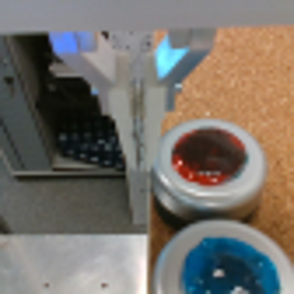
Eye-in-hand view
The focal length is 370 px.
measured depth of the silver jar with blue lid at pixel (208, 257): 6.5 inches
